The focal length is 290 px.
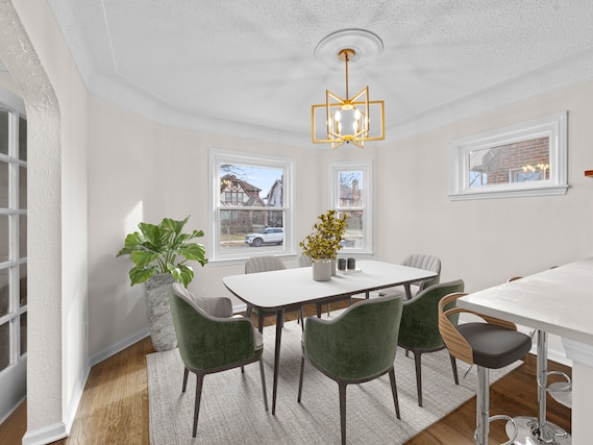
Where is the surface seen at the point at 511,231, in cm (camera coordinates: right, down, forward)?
(224, 10, 296)

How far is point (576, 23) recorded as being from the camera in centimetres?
197

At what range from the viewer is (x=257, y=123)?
13.5ft

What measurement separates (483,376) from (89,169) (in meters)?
3.35

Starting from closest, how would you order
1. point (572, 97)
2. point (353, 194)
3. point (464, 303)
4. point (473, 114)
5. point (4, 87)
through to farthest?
1. point (464, 303)
2. point (4, 87)
3. point (572, 97)
4. point (473, 114)
5. point (353, 194)

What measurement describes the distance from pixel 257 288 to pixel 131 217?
5.87ft

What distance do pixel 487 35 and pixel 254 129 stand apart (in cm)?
292

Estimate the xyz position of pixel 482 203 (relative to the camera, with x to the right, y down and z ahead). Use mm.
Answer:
(2095, -211, 3214)

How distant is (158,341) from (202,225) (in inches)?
59.0

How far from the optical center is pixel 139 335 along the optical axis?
3.30 metres

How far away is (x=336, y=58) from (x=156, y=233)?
2.29 m

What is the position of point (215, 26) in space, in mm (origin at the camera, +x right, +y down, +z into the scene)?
(-566, -1373, 2067)

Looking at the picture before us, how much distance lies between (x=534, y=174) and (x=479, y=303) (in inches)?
106

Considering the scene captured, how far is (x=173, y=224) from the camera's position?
3053mm

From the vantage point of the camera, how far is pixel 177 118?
3.69 m

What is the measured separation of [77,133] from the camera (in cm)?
233

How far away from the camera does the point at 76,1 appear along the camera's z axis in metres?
1.84

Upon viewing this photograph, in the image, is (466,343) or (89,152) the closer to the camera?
(466,343)

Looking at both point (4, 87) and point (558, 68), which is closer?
point (4, 87)

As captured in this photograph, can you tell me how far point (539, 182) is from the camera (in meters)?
2.82

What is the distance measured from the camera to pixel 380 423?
73.5 inches

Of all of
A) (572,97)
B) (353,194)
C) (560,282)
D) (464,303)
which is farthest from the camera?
(353,194)

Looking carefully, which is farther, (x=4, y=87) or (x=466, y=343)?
(x=4, y=87)
